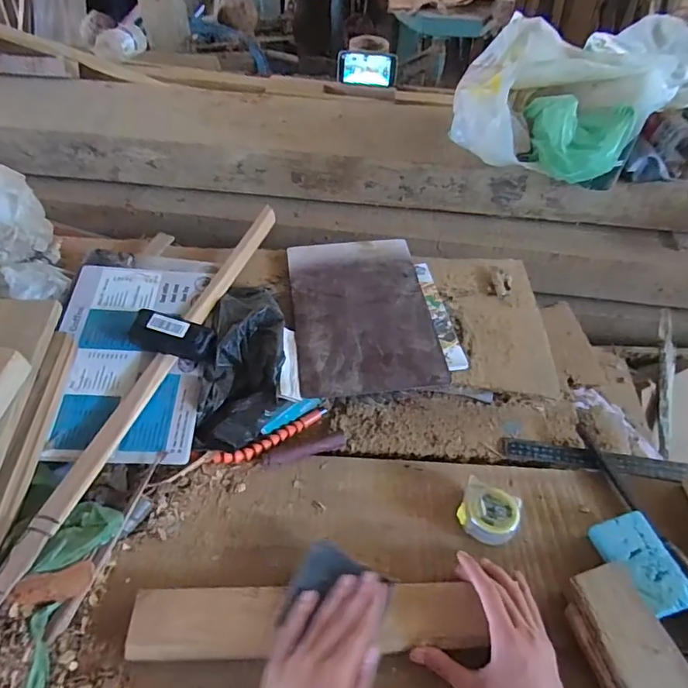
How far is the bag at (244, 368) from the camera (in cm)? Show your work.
Opposite edges: (254, 287), (230, 450)
Actual size ≈ 22.4 cm
Size in the image = √((254 - 230)² + (450 - 287)²) = 165 px
Focal length ≈ 480 px
Distance = focal length · actual size / size in the image = 480 · 22.4 / 165 = 65.2 cm
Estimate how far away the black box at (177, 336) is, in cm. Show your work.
Opposite edges: (130, 327), (214, 349)
Actual size ≈ 11.5 cm
Size in the image = √((214 - 130)² + (349 - 327)²) = 87 px
Distance = focal length · actual size / size in the image = 480 · 11.5 / 87 = 63.4 cm
